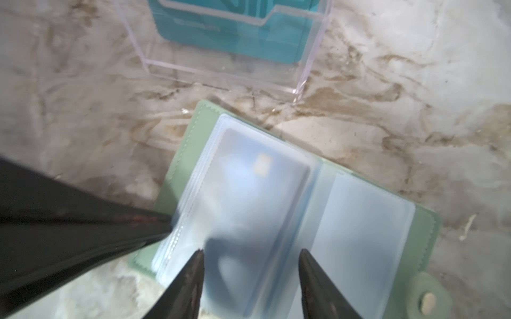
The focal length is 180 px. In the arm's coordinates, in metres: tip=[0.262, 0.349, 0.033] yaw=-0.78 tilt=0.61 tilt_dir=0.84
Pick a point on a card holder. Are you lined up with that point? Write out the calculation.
Card holder: at (177, 177)
Going straight down, the gripper lands at: (249, 255)
Gap right in the image ≈ -0.044 m
Gap up in the image ≈ 0.041 m
Image right, in the arm's axes = (cos(yaw), sin(yaw)) = (cos(-0.78), sin(-0.78)) = (0.711, -0.703)
Image up, in the arm's axes = (-sin(yaw), cos(yaw)) = (0.703, 0.711)
Move = gap right · image right + gap up · image up = -0.044 · (0.711, -0.703) + 0.041 · (0.703, 0.711) = (-0.002, 0.060) m
Goal = tip + move = (0.262, 0.349) + (-0.002, 0.060) = (0.260, 0.409) m
Distance to move = √((-0.002)² + 0.060²) = 0.060 m
Lined up (within 0.02 m)? 0.060 ≥ 0.02, so no
